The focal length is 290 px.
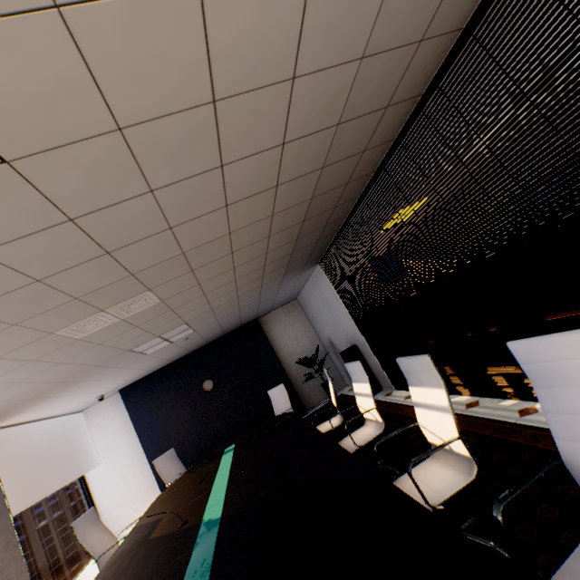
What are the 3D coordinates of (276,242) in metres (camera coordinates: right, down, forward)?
(-0.18, -0.64, 3.90)

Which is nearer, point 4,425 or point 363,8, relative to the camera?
point 363,8

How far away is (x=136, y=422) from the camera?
734cm

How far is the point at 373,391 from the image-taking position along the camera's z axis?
6.21 meters

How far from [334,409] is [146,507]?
5.16 m

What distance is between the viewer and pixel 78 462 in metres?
7.07

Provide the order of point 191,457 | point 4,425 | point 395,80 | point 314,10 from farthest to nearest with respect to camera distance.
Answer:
point 191,457, point 4,425, point 395,80, point 314,10

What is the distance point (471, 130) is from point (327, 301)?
4767mm

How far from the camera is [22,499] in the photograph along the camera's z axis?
50.9 m

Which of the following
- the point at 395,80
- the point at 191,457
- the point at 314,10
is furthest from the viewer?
the point at 191,457

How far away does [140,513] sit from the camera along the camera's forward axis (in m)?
6.98

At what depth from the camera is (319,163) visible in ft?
8.77

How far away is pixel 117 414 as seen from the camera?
750 centimetres

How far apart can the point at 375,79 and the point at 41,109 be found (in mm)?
1990

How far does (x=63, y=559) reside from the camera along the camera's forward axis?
51188 mm

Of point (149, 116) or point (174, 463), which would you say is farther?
point (174, 463)

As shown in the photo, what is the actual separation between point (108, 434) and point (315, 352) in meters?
5.69

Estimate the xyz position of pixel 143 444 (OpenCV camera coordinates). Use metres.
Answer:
(-3.65, 3.85, 7.22)

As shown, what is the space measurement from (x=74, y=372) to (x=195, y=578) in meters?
3.77

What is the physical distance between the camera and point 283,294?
7.32 meters

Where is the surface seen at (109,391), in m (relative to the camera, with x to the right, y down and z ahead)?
(-4.40, 2.48, 7.06)

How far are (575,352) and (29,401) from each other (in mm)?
6358

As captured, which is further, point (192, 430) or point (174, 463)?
point (192, 430)
